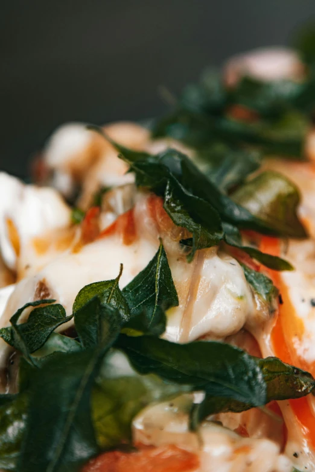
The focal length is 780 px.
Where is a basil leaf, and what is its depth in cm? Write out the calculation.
Position in the image: (198, 366)
Edge pixels: (116, 344), (265, 385)
Apparent span = sqrt((265 - 116)^2 + (385 - 344)^2) = 155 px
Actual span ≈ 3.0 cm
Depth = focal length * actual span / apparent span = 780 * 3.0 / 155 = 15.1 cm
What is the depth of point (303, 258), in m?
0.187
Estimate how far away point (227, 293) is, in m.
0.162
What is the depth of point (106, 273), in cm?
16.7
